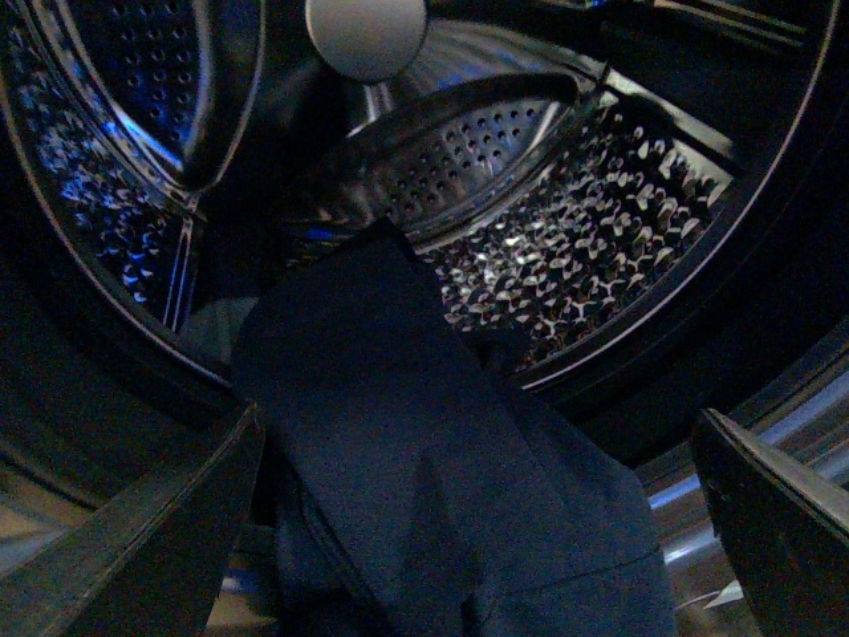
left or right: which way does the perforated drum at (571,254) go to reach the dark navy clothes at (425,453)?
left
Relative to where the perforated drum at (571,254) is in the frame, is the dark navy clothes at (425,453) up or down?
down
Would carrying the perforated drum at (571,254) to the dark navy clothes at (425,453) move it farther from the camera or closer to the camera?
closer
